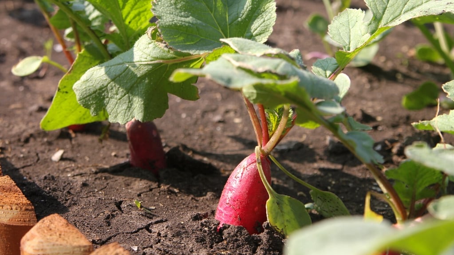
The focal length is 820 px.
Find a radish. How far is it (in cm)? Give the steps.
Pixel: (248, 178)
Endpoints: (236, 224), (284, 106)
Size in the image = √((284 - 236)² + (224 - 106)²) = 127 px
Actual size ≈ 7.2 cm
Depth = focal length × actual size / size in the image = 820 × 7.2 / 127 = 46.5 cm
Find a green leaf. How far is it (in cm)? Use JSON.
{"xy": [361, 244], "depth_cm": 30.6}
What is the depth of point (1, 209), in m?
0.435
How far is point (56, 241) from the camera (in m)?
0.400
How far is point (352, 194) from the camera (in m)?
0.555
